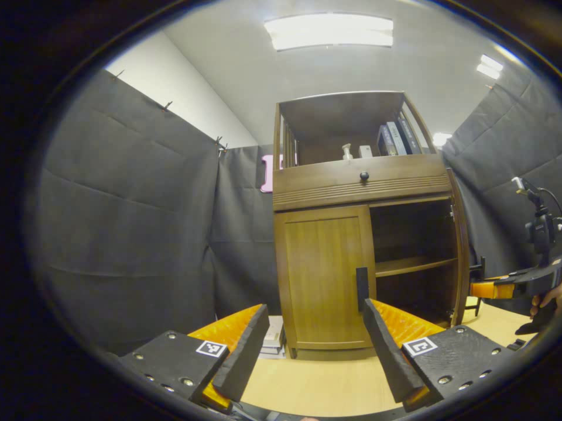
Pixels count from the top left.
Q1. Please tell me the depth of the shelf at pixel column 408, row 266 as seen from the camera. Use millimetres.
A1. I'd say 458 mm.

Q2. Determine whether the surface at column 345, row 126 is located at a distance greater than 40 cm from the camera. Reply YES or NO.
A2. YES

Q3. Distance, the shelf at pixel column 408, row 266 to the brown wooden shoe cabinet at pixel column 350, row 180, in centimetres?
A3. It's about 36.3 cm.

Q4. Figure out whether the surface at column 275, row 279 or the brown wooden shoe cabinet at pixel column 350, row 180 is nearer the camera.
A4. The brown wooden shoe cabinet at pixel column 350, row 180 is closer to the camera.

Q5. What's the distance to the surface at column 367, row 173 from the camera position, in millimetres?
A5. Its depth is about 530 mm.

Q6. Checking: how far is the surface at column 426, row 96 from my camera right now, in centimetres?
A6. Its depth is about 145.5 cm.

